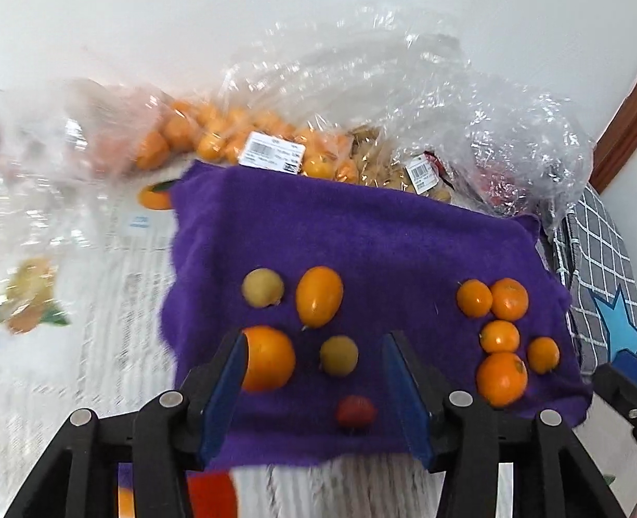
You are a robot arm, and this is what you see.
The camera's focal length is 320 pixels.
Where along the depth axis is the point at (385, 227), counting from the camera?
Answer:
29.4 centimeters, roughly.
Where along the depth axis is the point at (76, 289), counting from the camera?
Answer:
19.1 centimeters, roughly.
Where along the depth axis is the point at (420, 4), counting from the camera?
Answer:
26.8 centimeters, roughly.
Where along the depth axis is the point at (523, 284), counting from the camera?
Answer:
28.7 centimeters, roughly.
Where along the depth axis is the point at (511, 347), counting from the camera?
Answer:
22.1 centimeters, roughly.
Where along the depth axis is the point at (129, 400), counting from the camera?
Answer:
16.2 centimeters, roughly.
